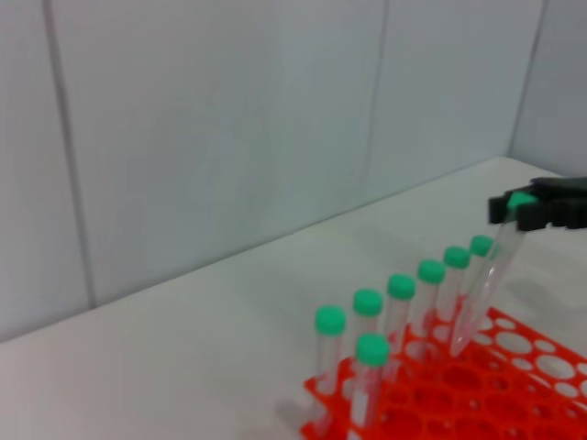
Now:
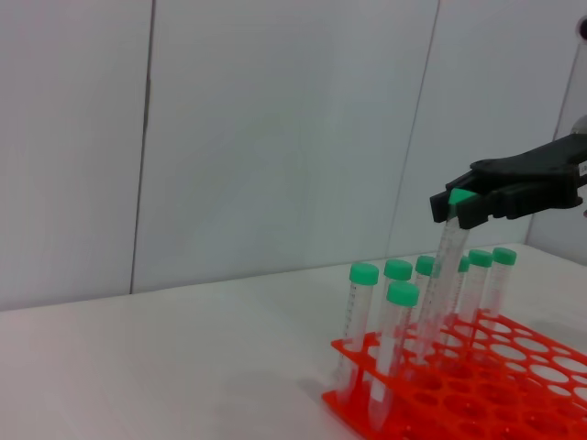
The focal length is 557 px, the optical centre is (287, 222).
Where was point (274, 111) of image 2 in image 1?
[220, 87]
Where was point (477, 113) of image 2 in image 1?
[453, 32]
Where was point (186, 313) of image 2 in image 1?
[153, 327]
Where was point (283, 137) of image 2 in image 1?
[235, 112]
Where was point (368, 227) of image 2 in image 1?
[340, 180]
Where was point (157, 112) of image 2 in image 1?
[80, 122]
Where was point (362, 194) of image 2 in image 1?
[331, 149]
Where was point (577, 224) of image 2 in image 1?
[563, 133]
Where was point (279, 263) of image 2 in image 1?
[248, 239]
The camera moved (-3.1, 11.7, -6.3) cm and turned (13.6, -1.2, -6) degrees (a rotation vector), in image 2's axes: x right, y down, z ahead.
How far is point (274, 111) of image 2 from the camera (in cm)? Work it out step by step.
Match in image 1: (220, 87)
Lens distortion: small
Corrected for the turn = (220, 87) rotated by (-13.6, 1.2, 6) degrees = (241, 216)
Disparity in y = 216 - 111 = 105 px
Pixels from centre = 216 - 222 = -6 px
Depth = (focal length * move down - pixels from centre * move ahead) / disparity = (557 * 11.7 - (-6) * (-6.3)) / 105 = (6516.9 - 37.8) / 105 = 6479.1 / 105 = 61.7 cm
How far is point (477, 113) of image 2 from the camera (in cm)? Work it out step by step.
Match in image 1: (453, 32)
Lens distortion: small
Corrected for the turn = (453, 32) rotated by (-13.6, 1.2, 6) degrees = (469, 188)
Disparity in y = 188 - 113 = 75 px
Pixels from centre = 188 - 222 = -34 px
Depth = (focal length * move down - pixels from centre * move ahead) / disparity = (557 * 11.7 - (-34) * (-6.3)) / 75 = (6516.9 - 214.2) / 75 = 6302.7 / 75 = 84.0 cm
